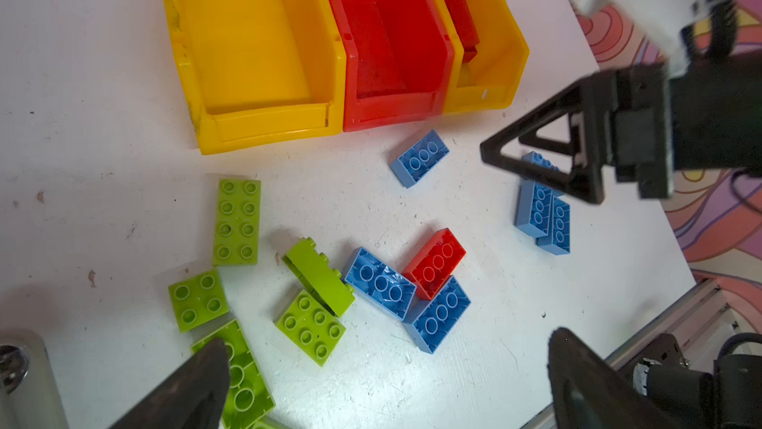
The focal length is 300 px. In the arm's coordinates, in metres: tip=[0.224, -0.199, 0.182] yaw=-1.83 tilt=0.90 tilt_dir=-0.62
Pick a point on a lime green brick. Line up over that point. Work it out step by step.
Lime green brick: pixel (197, 296)
Spot straight below the gripper: (288, 328)
Offset right in the picture ≈ -0.065 m
Offset up in the picture ≈ 0.022 m
Picture right, in the arm's axes = (cos(yaw), sin(yaw)) = (cos(-1.83), sin(-1.83)) = (-0.256, -0.967)
Picture up, in the arm's axes = (-sin(yaw), cos(yaw)) = (0.967, -0.256)
Move = offset right × picture right + offset up × picture up = -0.065 × (-0.256, -0.967) + 0.022 × (0.967, -0.256) = (0.038, 0.057) m
Goal = tip + move = (0.224, -0.199) + (0.038, 0.057) = (0.262, -0.142) m
Distance to move = √(0.038² + 0.057²) = 0.069 m
Lined up already (within 0.02 m)? 0.069 ≥ 0.02, so no
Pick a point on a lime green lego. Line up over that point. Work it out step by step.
Lime green lego: pixel (238, 202)
Spot straight below the gripper: (288, 328)
Offset right in the picture ≈ -0.046 m
Offset up in the picture ≈ 0.088 m
Picture right, in the arm's axes = (cos(yaw), sin(yaw)) = (cos(-1.83), sin(-1.83)) = (-0.256, -0.967)
Picture up, in the arm's axes = (-sin(yaw), cos(yaw)) = (0.967, -0.256)
Move = offset right × picture right + offset up × picture up = -0.046 × (-0.256, -0.967) + 0.088 × (0.967, -0.256) = (0.097, 0.022) m
Goal = tip + move = (0.224, -0.199) + (0.097, 0.022) = (0.321, -0.177) m
Distance to move = √(0.097² + 0.022²) = 0.099 m
Lined up already (within 0.02 m)? 0.099 ≥ 0.02, so no
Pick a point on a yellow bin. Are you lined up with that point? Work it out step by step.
Yellow bin: pixel (259, 54)
Spot straight below the gripper: (288, 328)
Offset right in the picture ≈ -0.047 m
Offset up in the picture ≈ 0.237 m
Picture right, in the arm's axes = (cos(yaw), sin(yaw)) = (cos(-1.83), sin(-1.83)) = (-0.256, -0.967)
Picture up, in the arm's axes = (-sin(yaw), cos(yaw)) = (0.967, -0.256)
Move = offset right × picture right + offset up × picture up = -0.047 × (-0.256, -0.967) + 0.237 × (0.967, -0.256) = (0.241, -0.015) m
Goal = tip + move = (0.224, -0.199) + (0.241, -0.015) = (0.465, -0.214) m
Distance to move = √(0.241² + (-0.015)²) = 0.241 m
Lined up (within 0.02 m)? 0.241 ≥ 0.02, so no
